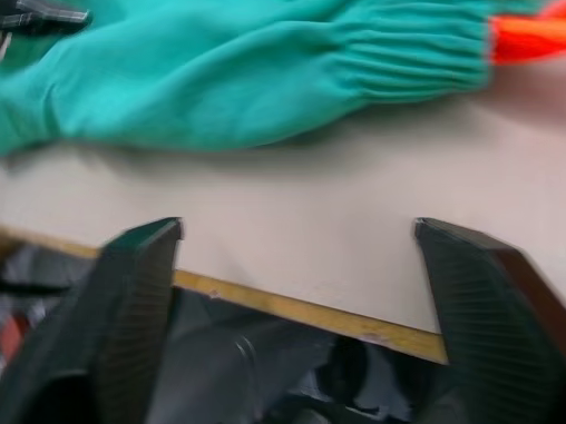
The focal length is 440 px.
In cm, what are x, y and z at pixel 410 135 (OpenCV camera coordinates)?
(3.5, -2.1, 12.0)

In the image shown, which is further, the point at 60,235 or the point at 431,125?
the point at 60,235

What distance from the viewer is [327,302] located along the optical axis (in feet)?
0.430

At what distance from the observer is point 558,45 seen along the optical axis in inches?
3.48

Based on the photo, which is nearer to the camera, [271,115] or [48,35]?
[271,115]

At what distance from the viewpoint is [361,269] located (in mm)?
125

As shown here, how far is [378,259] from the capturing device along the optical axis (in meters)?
0.122

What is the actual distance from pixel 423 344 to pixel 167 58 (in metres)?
0.126

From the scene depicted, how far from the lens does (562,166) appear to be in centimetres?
9.9

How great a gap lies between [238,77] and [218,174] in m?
0.050

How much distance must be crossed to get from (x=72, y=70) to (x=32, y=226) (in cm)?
13.0

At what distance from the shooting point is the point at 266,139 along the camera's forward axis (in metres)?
0.131

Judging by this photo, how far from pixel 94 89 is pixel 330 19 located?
0.117 meters

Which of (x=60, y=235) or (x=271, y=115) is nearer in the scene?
(x=271, y=115)

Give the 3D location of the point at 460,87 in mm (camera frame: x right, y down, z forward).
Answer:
(41, -29, 98)

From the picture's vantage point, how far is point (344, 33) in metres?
0.107

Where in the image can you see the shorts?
[251, 23]

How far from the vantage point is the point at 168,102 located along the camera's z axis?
0.463 ft
